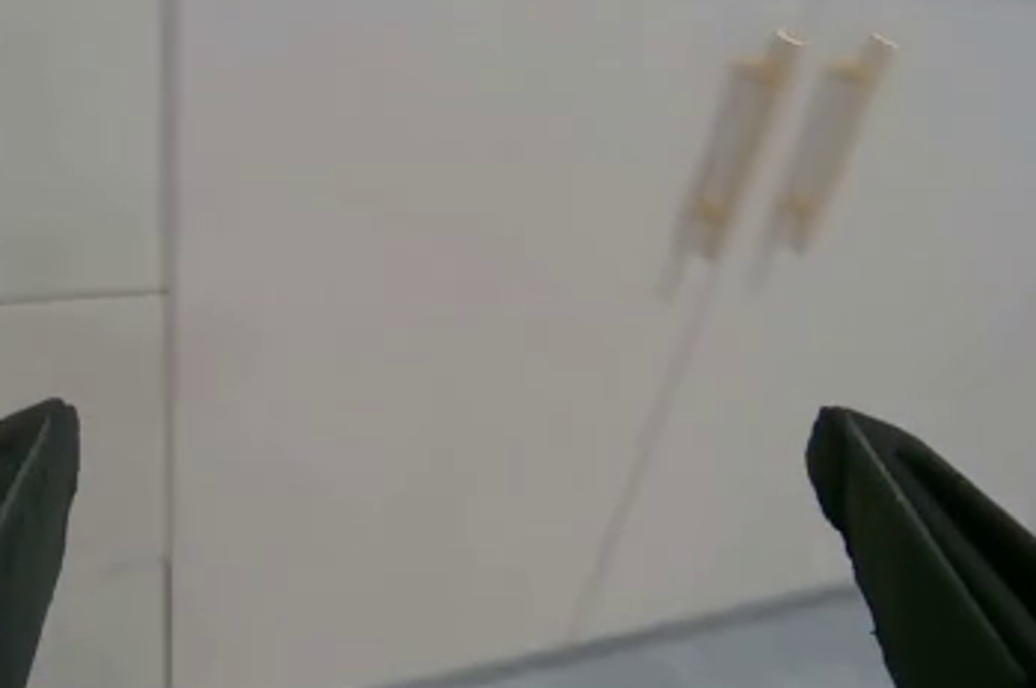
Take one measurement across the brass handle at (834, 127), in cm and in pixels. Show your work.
Actual span: about 15.3 cm
Opposite edges: (789, 233), (874, 34)
Span in pixels = sqrt((874 - 789)^2 + (233 - 34)^2) = 216 px
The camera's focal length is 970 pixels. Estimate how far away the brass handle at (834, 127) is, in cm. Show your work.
Distance from the camera = focal length * actual span / span in pixels = 970 * 15.3 / 216 = 68.7 cm
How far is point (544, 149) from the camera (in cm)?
64.3
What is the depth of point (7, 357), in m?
0.61
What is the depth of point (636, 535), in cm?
98.5
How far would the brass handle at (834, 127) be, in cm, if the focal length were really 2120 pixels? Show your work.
Distance from the camera = focal length * actual span / span in pixels = 2120 * 15.3 / 216 = 150.2 cm
